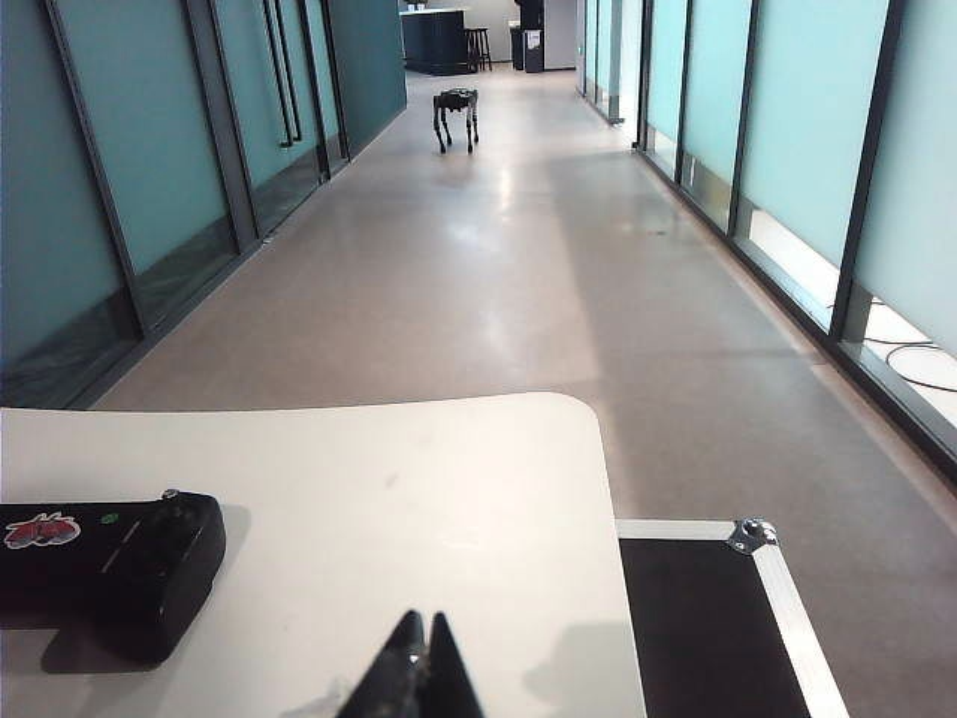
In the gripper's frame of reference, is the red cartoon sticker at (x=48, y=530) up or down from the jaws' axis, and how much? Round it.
Move the gripper 23 cm down.
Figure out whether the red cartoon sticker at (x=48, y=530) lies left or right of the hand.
Left, as far as I can tell.
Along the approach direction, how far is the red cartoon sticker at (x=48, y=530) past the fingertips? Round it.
Approx. 24 cm.
